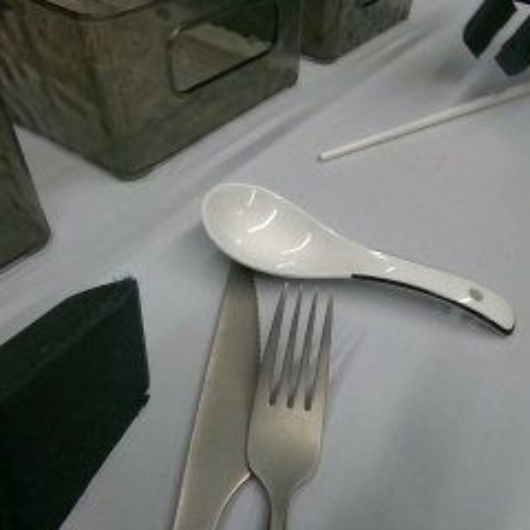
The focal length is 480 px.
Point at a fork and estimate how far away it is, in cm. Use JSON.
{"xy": [285, 433], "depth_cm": 15.4}
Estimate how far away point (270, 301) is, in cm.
19.3
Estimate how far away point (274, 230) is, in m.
0.208
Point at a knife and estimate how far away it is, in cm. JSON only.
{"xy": [217, 471], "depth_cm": 14.3}
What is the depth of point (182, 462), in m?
0.146
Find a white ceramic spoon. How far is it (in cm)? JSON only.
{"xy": [261, 228], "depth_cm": 20.6}
